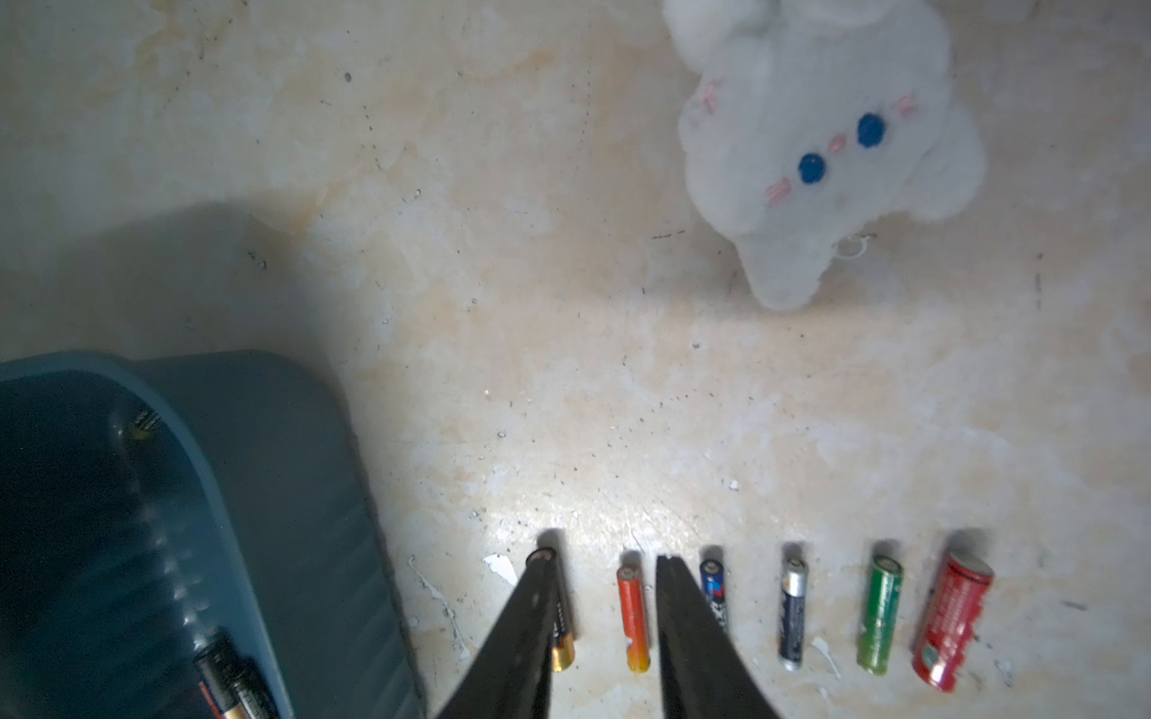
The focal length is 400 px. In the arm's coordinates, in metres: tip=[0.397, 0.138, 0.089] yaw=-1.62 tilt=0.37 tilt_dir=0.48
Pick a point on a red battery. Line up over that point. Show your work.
Red battery: pixel (965, 575)
Going straight down, the gripper lands at: (633, 456)
Offset right in the picture ~ 0.119 m
Offset up in the picture ~ -0.029 m
Picture right, in the arm's axes = (cos(yaw), sin(yaw)) = (cos(-1.62), sin(-1.62)) = (-0.049, -0.999)
Picture up, in the arm's axes = (-sin(yaw), cos(yaw)) = (0.999, -0.049)
Move = offset right * picture right + offset up * picture up = 0.119 * (-0.049, -0.999) + (-0.029) * (0.999, -0.049) = (-0.035, -0.117) m
New position = tip + move = (0.397, 0.138) + (-0.035, -0.117) = (0.362, 0.021) m
Distance to move = sqrt((-0.035)**2 + (-0.117)**2) = 0.122 m
Lined up before moving (within 0.02 m)? 0.122 >= 0.02, so no
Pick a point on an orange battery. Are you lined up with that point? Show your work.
Orange battery: pixel (629, 577)
Going straight down, the gripper lands at: (633, 456)
Offset right in the picture ~ 0.000 m
Offset up in the picture ~ -0.048 m
Picture right, in the arm's axes = (cos(yaw), sin(yaw)) = (cos(-1.62), sin(-1.62)) = (-0.049, -0.999)
Picture up, in the arm's axes = (-sin(yaw), cos(yaw)) = (0.999, -0.049)
Move = offset right * picture right + offset up * picture up = 0.000 * (-0.049, -0.999) + (-0.048) * (0.999, -0.049) = (-0.048, 0.002) m
New position = tip + move = (0.397, 0.138) + (-0.048, 0.002) = (0.349, 0.140) m
Distance to move = sqrt((-0.048)**2 + 0.002**2) = 0.048 m
Lined up (within 0.02 m)? 0.048 >= 0.02, so no
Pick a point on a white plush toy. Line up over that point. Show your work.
White plush toy: pixel (829, 133)
Going straight down, the gripper lands at: (633, 456)
Offset right in the picture ~ 0.051 m
Offset up in the picture ~ 0.102 m
Picture right, in the arm's axes = (cos(yaw), sin(yaw)) = (cos(-1.62), sin(-1.62)) = (-0.049, -0.999)
Picture up, in the arm's axes = (-sin(yaw), cos(yaw)) = (0.999, -0.049)
Move = offset right * picture right + offset up * picture up = 0.051 * (-0.049, -0.999) + 0.102 * (0.999, -0.049) = (0.099, -0.056) m
New position = tip + move = (0.397, 0.138) + (0.099, -0.056) = (0.496, 0.082) m
Distance to move = sqrt(0.099**2 + (-0.056)**2) = 0.114 m
Lined up before moving (within 0.02 m)? 0.114 >= 0.02, so no
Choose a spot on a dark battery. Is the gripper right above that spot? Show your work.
Dark battery: pixel (793, 582)
Going straight down, the gripper lands at: (633, 456)
Offset right in the picture ~ 0.063 m
Offset up in the picture ~ -0.040 m
Picture right, in the arm's axes = (cos(yaw), sin(yaw)) = (cos(-1.62), sin(-1.62)) = (-0.049, -0.999)
Picture up, in the arm's axes = (-sin(yaw), cos(yaw)) = (0.999, -0.049)
Move = offset right * picture right + offset up * picture up = 0.063 * (-0.049, -0.999) + (-0.040) * (0.999, -0.049) = (-0.043, -0.061) m
New position = tip + move = (0.397, 0.138) + (-0.043, -0.061) = (0.354, 0.077) m
Distance to move = sqrt((-0.043)**2 + (-0.061)**2) = 0.075 m
Lined up (within 0.02 m)? 0.075 >= 0.02, so no
